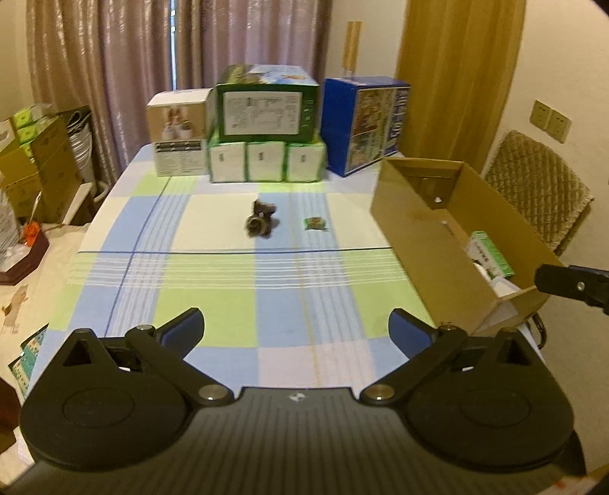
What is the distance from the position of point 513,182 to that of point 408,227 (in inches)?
26.55

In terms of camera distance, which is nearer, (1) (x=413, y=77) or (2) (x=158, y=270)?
(2) (x=158, y=270)

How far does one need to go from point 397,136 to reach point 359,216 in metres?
0.36

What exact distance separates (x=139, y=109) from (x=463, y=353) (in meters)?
1.75

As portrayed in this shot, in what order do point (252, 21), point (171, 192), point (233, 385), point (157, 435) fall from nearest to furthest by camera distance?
1. point (157, 435)
2. point (233, 385)
3. point (171, 192)
4. point (252, 21)

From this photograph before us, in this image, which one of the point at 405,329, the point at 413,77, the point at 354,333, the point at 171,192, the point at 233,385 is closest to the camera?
the point at 405,329

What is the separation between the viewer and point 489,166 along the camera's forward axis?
862 mm

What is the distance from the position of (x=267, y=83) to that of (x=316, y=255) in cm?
33.7

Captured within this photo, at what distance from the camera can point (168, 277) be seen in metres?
0.41

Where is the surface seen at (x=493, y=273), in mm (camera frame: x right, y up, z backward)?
(346, -56, -412)

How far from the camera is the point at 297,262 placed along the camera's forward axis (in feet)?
1.52

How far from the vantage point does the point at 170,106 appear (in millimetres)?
506

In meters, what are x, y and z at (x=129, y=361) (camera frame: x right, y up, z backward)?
(-0.058, -0.041, -0.079)

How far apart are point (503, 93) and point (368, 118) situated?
0.67 metres

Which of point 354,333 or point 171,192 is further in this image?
point 171,192

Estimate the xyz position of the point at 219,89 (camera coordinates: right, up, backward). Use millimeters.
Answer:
(-149, 292, -477)

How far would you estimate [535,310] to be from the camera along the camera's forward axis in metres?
0.35

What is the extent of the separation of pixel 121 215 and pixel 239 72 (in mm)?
410

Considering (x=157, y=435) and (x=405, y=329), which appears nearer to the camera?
(x=157, y=435)

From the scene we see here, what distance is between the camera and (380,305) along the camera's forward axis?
408 millimetres

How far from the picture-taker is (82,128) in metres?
1.09

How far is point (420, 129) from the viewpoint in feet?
2.71

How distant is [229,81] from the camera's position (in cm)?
48.9
